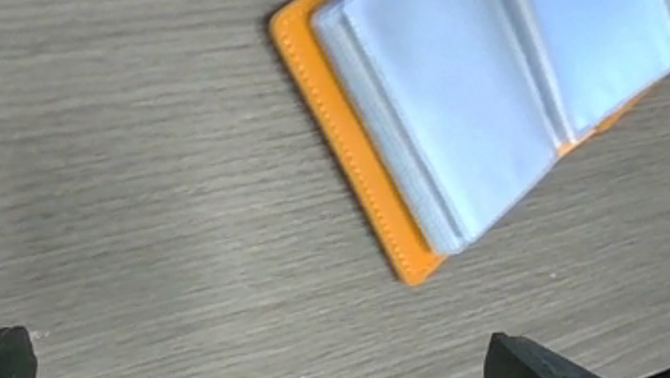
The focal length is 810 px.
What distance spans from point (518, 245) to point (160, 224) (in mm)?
143

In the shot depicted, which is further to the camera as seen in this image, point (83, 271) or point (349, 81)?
point (349, 81)

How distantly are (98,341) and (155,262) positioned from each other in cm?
2.9

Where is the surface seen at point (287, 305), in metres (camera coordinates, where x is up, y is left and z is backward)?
(-0.038, 0.016, -0.264)

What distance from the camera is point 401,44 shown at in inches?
10.42

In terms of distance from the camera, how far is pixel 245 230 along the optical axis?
0.835 feet

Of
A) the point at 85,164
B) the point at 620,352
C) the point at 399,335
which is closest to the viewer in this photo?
the point at 85,164

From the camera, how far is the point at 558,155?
0.304m

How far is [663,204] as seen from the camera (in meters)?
0.355

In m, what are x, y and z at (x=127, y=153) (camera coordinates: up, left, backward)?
(0.010, 0.060, -0.233)

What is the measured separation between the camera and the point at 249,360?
0.258 m

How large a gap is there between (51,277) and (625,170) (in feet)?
0.764

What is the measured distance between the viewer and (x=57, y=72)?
8.70 inches

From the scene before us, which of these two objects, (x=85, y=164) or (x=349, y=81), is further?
(x=349, y=81)

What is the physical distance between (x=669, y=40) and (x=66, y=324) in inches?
9.56

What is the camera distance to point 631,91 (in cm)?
31.7

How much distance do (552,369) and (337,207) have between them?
0.156 m

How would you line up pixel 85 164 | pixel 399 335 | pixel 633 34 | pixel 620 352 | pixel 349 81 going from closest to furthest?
pixel 85 164 → pixel 349 81 → pixel 399 335 → pixel 633 34 → pixel 620 352

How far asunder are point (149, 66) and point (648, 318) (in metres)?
0.243

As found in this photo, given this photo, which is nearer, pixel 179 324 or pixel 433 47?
pixel 179 324

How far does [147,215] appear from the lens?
0.237 m

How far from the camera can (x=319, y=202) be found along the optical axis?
0.267 meters

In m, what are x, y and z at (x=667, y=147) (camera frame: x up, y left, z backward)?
(0.017, -0.138, -0.354)
